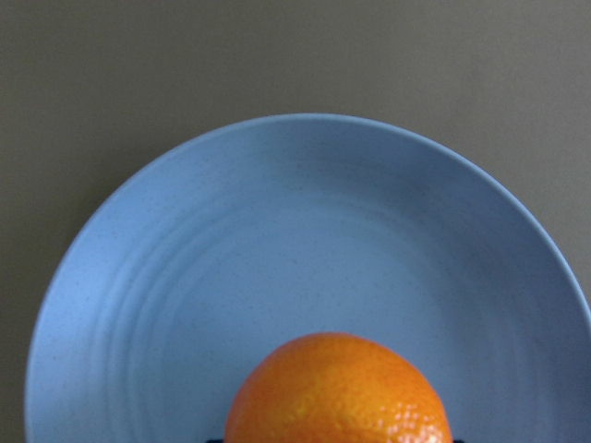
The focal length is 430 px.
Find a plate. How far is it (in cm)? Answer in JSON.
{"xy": [280, 228], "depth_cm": 19.5}
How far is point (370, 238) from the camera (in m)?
0.193
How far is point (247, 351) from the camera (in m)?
0.194
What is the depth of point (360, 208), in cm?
19.1
